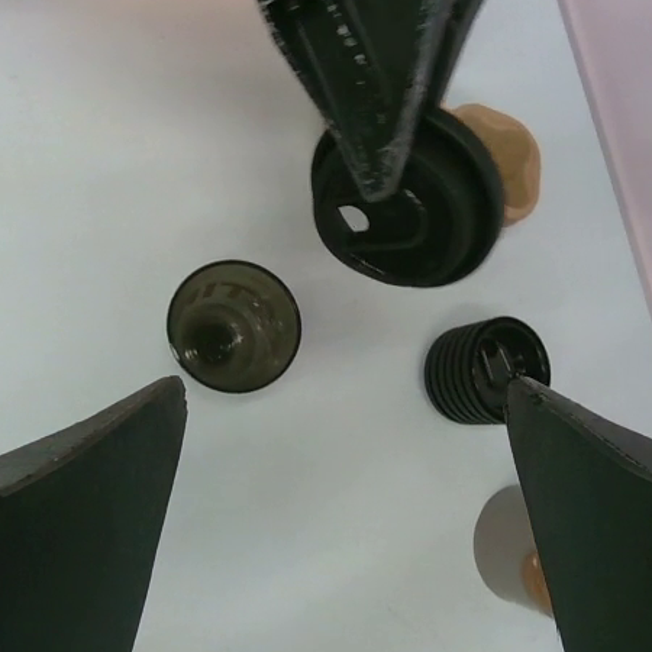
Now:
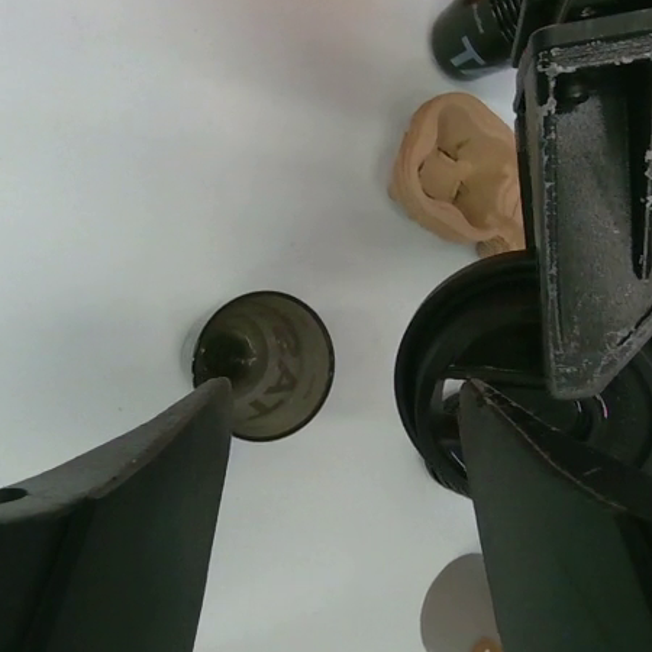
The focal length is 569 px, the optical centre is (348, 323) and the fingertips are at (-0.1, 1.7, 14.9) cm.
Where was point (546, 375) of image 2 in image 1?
[358, 189]
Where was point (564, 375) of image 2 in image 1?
[368, 186]
